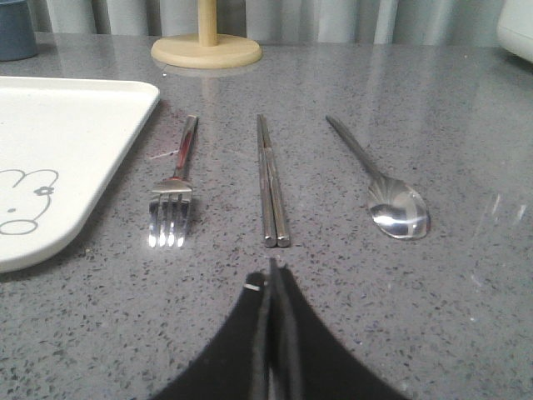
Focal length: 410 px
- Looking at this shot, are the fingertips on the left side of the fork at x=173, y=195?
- No.
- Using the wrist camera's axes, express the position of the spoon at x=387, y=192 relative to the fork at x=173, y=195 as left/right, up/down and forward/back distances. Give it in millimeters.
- 137 mm to the right, 2 mm up, 32 mm forward.
